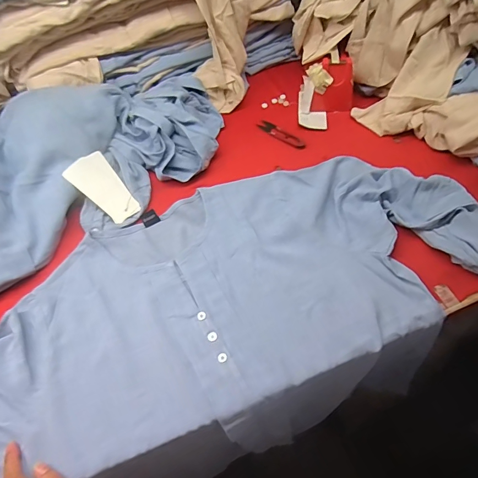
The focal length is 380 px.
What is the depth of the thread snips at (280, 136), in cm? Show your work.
Edges: (259, 122), (304, 147)
Real size ~ 9.2 cm
Apparent size = sqrt((304 - 259)**2 + (147 - 122)**2) = 51 px
Depth = focal length * real size / apparent size = 380 * 9.2 / 51 = 68.5 cm
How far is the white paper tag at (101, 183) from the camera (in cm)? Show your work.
Edges: (77, 159), (127, 220)
Real size ~ 12.3 cm
Apparent size = sqrt((127 - 77)**2 + (220 - 159)**2) = 79 px
Depth = focal length * real size / apparent size = 380 * 12.3 / 79 = 59.2 cm
